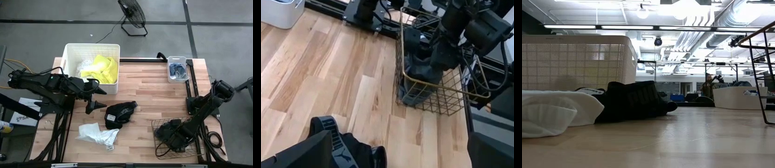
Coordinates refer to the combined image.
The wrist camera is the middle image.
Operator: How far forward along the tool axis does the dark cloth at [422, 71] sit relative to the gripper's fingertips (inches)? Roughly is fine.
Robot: 15 inches
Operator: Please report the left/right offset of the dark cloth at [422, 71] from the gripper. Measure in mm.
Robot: 81 millimeters to the right
